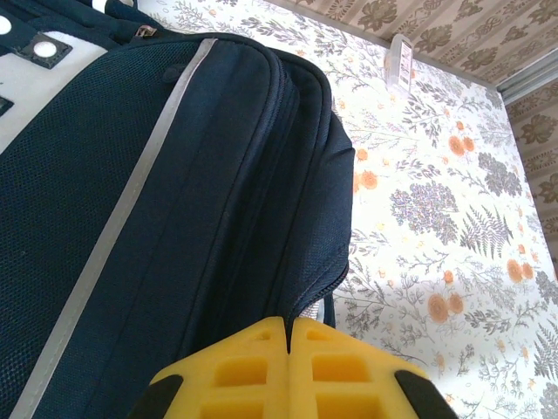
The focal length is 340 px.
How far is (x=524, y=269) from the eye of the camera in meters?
0.596

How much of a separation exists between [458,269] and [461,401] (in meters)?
0.179

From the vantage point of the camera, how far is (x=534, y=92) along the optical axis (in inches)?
29.90

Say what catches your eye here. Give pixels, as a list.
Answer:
- bag (131, 218)

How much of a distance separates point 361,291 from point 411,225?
141mm

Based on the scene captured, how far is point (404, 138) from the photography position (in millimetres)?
548

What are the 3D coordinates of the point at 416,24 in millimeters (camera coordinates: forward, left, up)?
(607, -242, 335)

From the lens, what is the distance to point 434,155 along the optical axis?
0.571 meters

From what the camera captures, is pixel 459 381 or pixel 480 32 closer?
pixel 459 381

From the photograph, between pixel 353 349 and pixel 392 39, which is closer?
pixel 353 349

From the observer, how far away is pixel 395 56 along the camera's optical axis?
582mm

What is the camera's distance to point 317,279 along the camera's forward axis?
9.2cm

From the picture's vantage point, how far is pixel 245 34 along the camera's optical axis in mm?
454

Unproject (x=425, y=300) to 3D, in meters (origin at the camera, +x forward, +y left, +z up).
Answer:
(0.464, -0.198, -0.124)

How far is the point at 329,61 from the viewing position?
51.7 cm

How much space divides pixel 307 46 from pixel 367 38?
15.5 cm

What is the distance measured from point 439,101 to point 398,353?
1.513 ft

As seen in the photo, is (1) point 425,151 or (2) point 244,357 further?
(1) point 425,151
